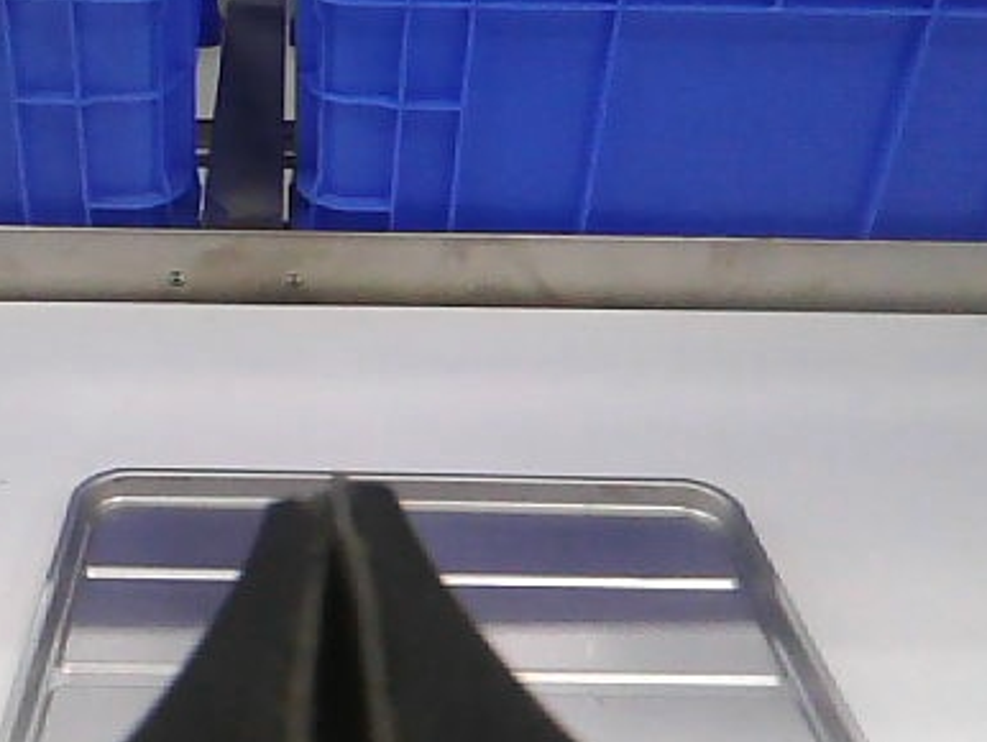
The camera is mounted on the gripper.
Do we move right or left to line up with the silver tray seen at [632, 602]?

Right

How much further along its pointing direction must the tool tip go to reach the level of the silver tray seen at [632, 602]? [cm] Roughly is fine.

About 24 centimetres

